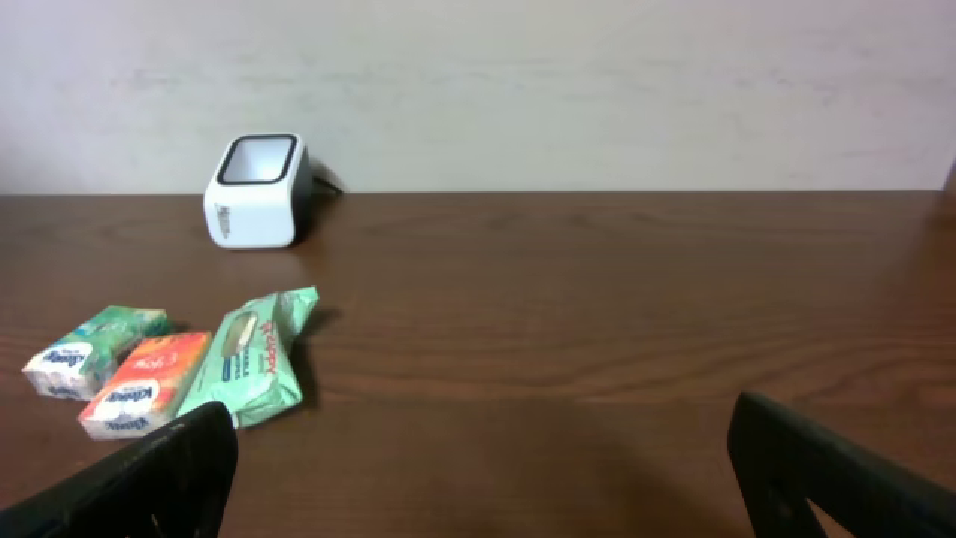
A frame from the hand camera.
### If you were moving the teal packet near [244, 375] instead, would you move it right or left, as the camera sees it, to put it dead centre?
right

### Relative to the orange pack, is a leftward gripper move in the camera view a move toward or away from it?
toward

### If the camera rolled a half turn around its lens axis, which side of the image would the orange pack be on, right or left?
right

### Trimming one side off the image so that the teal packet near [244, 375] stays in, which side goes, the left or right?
right

